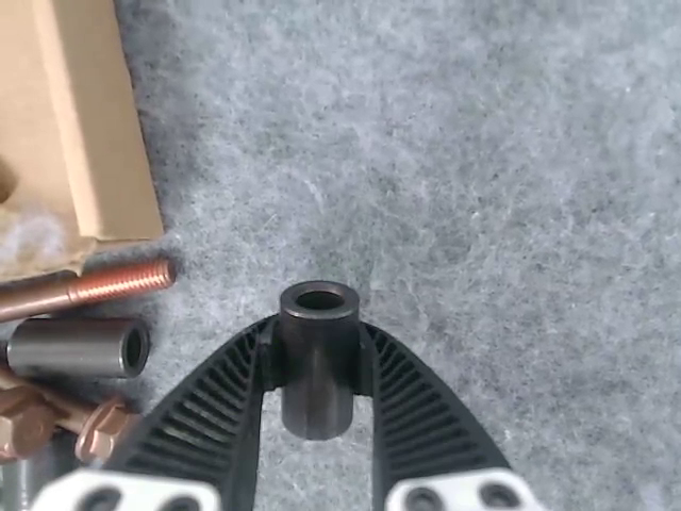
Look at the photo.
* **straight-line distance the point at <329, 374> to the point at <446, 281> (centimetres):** 5
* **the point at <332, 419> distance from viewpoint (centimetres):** 12
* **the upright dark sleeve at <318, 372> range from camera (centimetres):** 11
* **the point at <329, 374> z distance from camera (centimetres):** 11
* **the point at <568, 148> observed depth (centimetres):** 15
